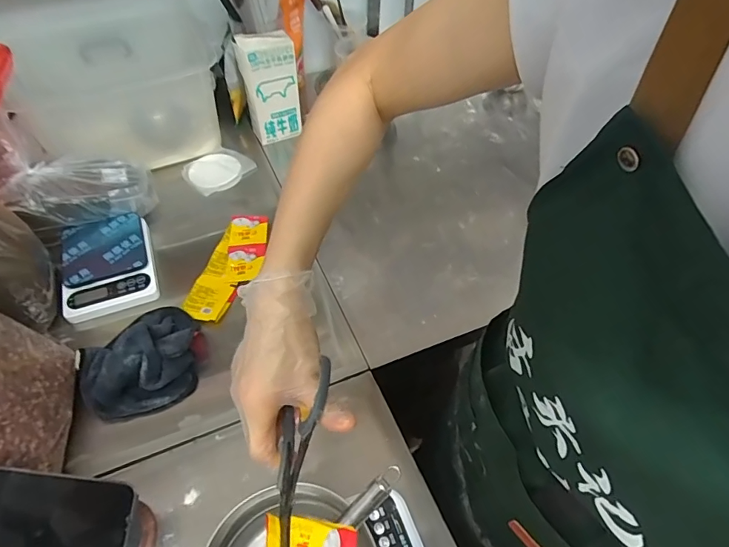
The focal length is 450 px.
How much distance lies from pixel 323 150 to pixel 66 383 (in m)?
0.456

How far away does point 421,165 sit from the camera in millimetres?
905

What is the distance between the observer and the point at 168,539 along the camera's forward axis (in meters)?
0.494

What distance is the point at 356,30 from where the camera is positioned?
3.332ft

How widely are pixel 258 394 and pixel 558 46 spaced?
0.945 feet

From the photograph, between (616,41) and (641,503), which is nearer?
(616,41)

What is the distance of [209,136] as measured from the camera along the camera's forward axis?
2.875ft

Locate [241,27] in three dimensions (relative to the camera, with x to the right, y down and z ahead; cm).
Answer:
(-23.5, -47.0, 86.0)

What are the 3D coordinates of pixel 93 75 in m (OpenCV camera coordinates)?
(-0.573, -0.417, 0.943)

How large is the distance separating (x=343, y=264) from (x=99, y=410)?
1.301 feet

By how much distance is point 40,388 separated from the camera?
20.17 inches

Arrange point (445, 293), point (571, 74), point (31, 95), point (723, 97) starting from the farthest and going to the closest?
point (31, 95)
point (445, 293)
point (571, 74)
point (723, 97)

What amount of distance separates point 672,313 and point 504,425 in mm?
247

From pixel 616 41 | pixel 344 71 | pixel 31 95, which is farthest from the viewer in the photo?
pixel 31 95

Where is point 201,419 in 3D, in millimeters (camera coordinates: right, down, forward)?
(-212, 191, 579)

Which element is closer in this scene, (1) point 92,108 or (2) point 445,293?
(2) point 445,293

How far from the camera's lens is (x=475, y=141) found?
0.955 meters

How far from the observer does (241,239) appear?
764 millimetres

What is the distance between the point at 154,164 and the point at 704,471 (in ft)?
3.013

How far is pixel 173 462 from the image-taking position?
54.2 cm

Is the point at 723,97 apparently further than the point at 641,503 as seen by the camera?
No

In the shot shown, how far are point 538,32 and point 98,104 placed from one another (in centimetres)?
87.2

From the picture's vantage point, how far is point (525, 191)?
85.0 centimetres
